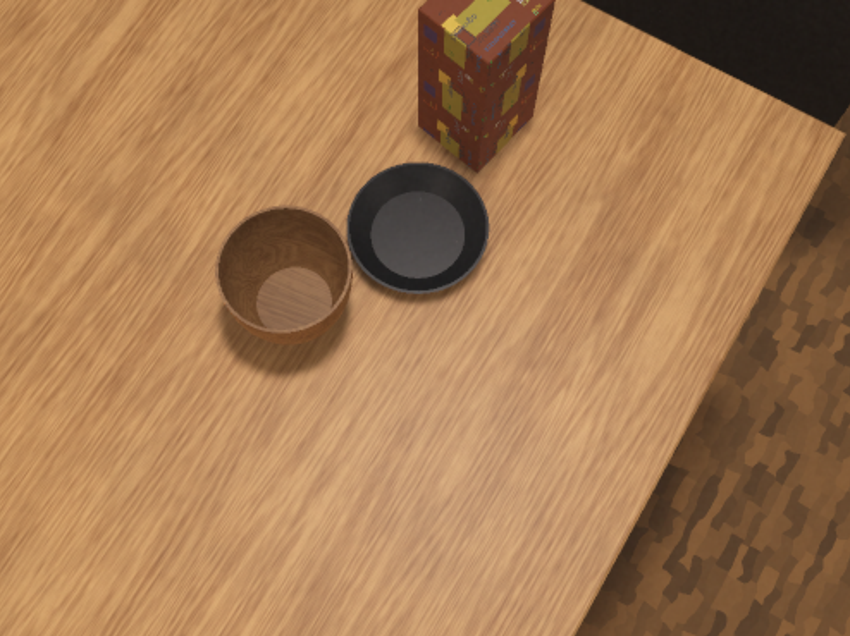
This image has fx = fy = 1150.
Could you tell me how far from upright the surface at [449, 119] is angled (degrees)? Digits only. 0
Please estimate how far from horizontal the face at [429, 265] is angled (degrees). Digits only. 1
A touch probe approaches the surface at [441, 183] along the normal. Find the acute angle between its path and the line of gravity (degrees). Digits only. 43
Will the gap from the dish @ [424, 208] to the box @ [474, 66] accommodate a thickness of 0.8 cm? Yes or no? Yes
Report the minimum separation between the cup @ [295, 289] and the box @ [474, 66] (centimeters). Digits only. 11.7
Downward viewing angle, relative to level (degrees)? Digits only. 71
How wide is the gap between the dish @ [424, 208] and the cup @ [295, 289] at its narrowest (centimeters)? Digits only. 1.4
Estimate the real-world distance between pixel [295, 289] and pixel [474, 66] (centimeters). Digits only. 20.5
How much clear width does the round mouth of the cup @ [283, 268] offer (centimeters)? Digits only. 8.4
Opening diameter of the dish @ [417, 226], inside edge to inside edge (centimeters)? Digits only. 9.6
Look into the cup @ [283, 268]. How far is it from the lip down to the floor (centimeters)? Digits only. 6.6
